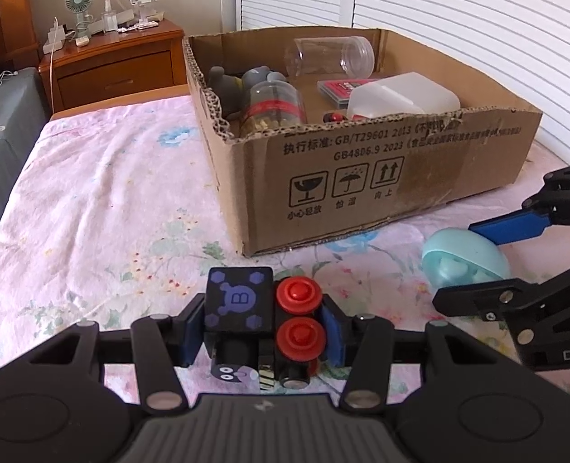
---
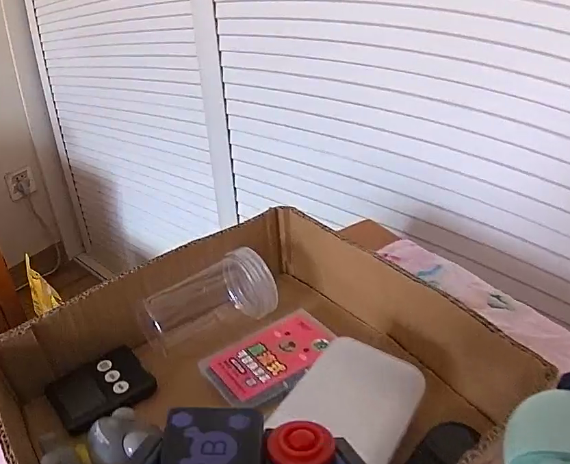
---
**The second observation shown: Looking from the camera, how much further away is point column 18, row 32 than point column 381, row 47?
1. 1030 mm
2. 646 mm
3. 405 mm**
2

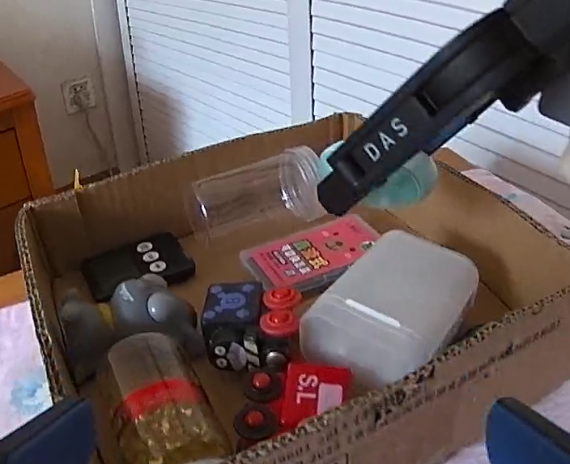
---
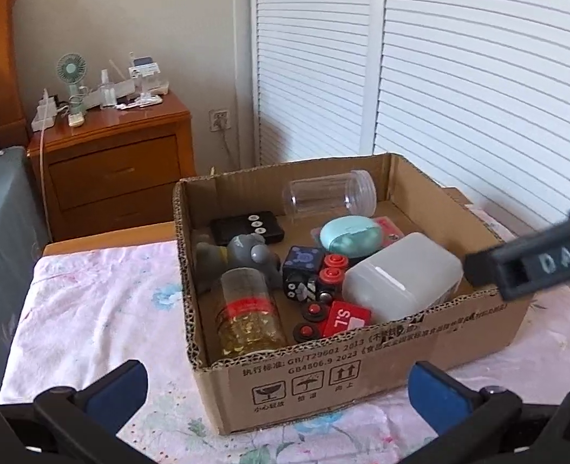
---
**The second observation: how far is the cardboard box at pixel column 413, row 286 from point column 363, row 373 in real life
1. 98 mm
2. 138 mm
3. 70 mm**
3

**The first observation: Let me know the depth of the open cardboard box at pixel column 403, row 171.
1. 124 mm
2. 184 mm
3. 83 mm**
2

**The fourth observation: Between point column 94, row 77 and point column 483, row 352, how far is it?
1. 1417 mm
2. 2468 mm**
1

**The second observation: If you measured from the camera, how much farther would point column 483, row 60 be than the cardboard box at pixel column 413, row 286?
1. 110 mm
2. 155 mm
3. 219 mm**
2

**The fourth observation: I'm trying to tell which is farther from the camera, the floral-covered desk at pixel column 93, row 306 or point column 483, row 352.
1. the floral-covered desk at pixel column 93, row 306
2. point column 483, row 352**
1

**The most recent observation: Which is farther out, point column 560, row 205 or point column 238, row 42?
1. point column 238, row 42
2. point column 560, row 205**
1

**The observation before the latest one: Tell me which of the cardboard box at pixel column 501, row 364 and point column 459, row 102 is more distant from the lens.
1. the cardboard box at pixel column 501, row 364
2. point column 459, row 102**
1

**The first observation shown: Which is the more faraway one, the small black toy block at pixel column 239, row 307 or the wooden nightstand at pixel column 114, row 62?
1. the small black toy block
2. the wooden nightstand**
2

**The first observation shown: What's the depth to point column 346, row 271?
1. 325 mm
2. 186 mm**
2

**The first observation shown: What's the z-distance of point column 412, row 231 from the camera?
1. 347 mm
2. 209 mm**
2

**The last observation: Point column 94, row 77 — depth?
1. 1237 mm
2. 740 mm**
1

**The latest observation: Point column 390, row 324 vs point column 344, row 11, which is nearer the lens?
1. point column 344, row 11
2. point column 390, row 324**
2

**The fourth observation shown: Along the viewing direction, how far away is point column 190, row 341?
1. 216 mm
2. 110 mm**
1

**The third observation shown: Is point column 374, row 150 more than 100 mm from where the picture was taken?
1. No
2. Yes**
2

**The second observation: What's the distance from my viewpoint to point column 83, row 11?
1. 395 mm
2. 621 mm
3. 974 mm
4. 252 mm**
3

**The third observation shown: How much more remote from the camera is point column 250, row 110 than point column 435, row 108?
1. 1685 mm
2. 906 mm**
2

